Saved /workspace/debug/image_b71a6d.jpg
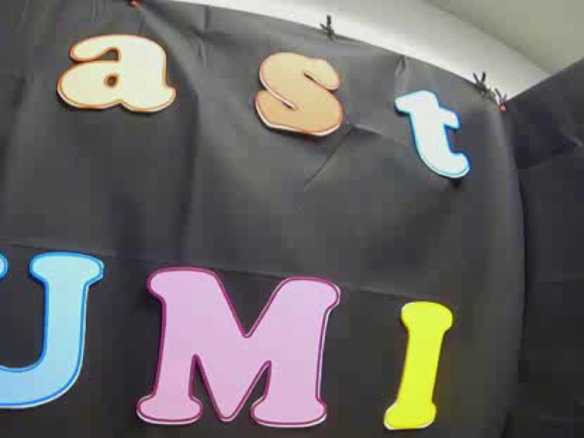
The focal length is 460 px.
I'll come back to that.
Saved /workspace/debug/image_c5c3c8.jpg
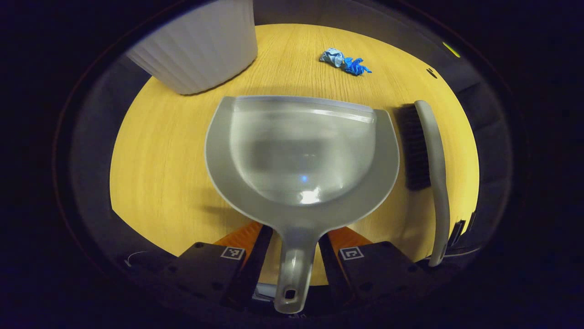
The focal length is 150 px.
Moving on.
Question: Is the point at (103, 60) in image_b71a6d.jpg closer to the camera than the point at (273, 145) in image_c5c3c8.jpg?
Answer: no

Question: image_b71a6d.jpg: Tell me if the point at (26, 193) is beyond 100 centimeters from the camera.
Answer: no

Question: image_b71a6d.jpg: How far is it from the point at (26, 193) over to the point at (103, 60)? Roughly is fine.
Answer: roughly 37 centimeters

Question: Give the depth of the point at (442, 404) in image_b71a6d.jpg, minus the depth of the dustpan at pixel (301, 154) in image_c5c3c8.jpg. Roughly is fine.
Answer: 70 centimeters

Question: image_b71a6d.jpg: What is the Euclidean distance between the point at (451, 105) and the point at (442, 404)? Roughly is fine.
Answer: roughly 81 centimeters

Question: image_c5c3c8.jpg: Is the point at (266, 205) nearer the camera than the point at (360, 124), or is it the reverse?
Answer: the point at (266, 205)

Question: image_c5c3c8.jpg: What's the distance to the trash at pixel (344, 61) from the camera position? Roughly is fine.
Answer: roughly 17 centimeters

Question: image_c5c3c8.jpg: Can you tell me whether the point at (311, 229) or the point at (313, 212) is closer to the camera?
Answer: the point at (311, 229)

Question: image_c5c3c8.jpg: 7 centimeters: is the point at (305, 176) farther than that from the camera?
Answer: yes

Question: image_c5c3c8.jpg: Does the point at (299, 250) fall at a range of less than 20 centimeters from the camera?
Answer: yes

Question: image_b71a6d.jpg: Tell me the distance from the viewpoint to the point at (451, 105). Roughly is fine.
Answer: roughly 112 centimeters

